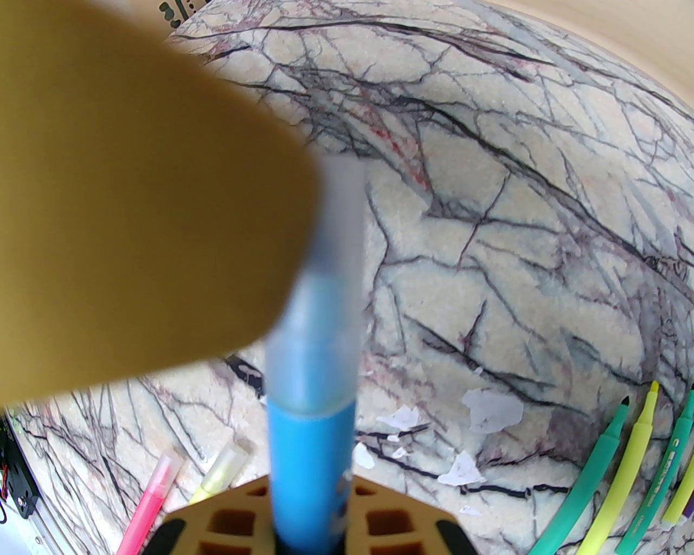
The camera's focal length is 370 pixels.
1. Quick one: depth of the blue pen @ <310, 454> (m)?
approximately 0.050 m
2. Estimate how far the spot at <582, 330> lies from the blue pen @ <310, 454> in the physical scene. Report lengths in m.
approximately 0.190 m
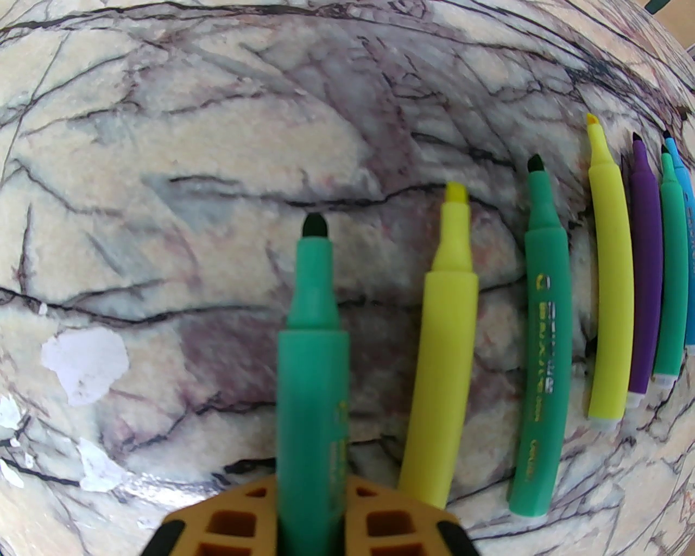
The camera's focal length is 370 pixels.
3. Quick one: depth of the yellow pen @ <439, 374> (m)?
approximately 0.085 m
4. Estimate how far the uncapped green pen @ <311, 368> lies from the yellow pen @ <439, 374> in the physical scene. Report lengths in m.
approximately 0.038 m
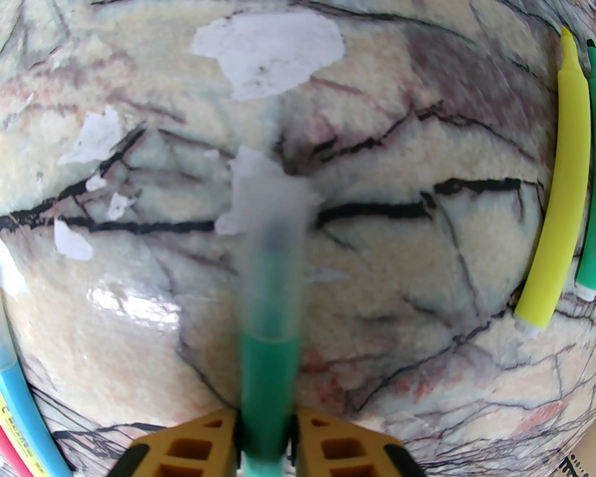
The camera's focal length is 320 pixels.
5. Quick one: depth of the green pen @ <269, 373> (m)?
approximately 0.073 m
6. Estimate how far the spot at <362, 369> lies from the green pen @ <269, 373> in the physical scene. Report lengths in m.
approximately 0.032 m
